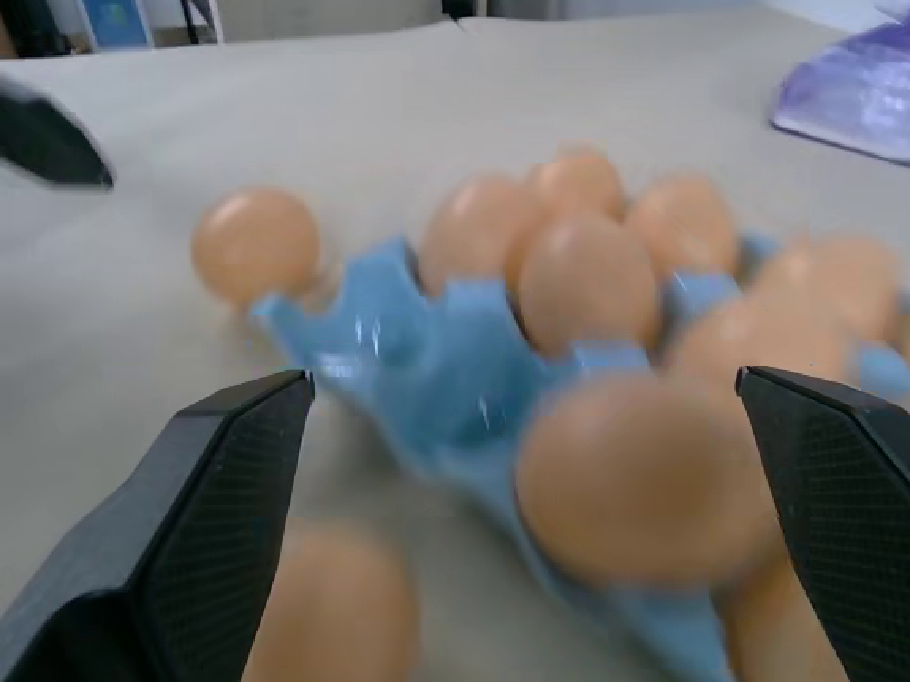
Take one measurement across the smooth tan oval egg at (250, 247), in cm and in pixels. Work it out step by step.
Physical span ≈ 4.4 cm
Edges: (194, 260), (319, 231)
Span in pixels = √((319 - 194)² + (260 - 231)²) = 128 px
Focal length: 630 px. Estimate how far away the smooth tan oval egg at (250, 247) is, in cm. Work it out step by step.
Distance = focal length × physical span / span in pixels = 630 × 4.4 / 128 = 21.7 cm
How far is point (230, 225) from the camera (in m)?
0.217
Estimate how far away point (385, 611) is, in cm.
10.9
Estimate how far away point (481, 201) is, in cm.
21.3
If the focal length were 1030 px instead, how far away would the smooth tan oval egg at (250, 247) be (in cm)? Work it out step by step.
Distance = focal length × physical span / span in pixels = 1030 × 4.4 / 128 = 35.4 cm
